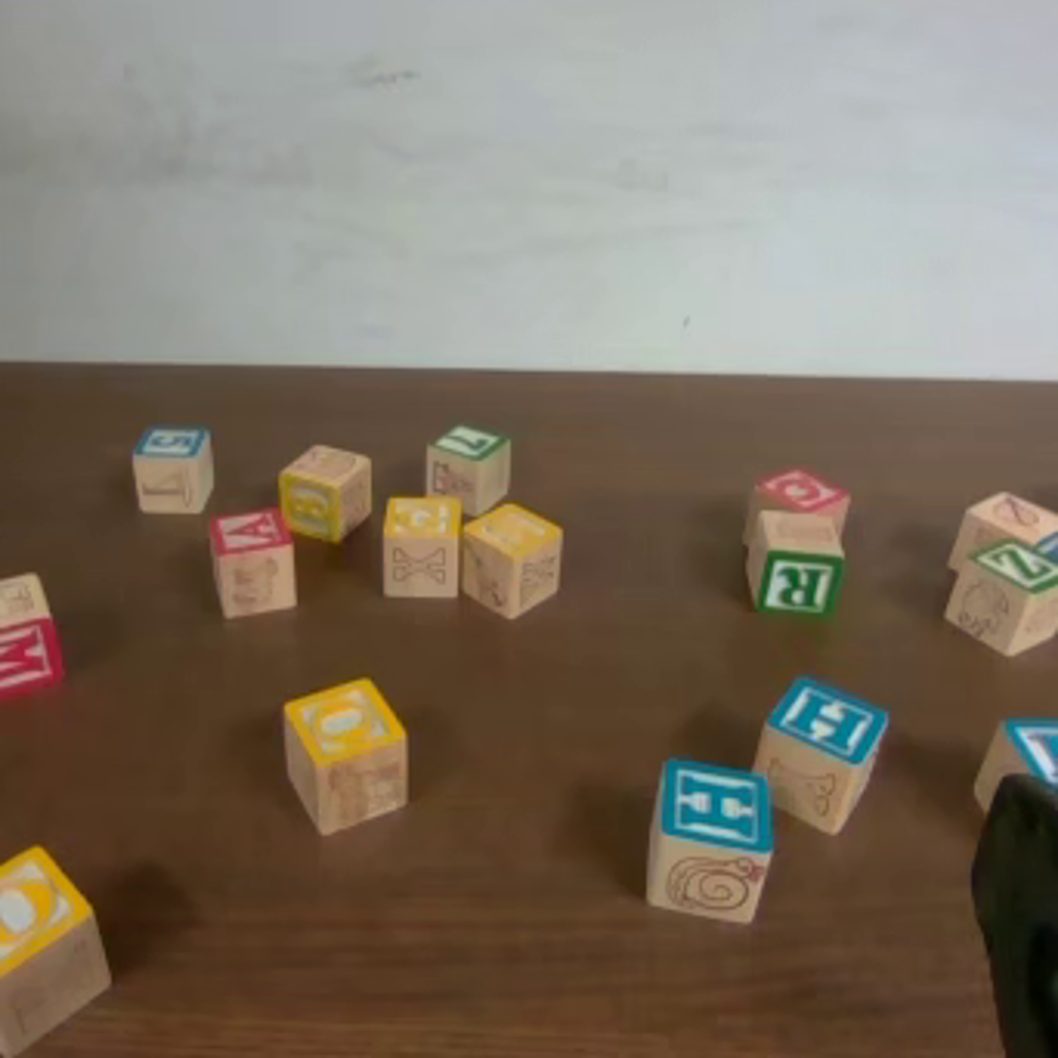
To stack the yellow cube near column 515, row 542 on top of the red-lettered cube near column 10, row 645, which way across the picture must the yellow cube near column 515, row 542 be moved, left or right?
left

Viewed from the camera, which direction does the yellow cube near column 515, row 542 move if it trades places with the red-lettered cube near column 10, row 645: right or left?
left

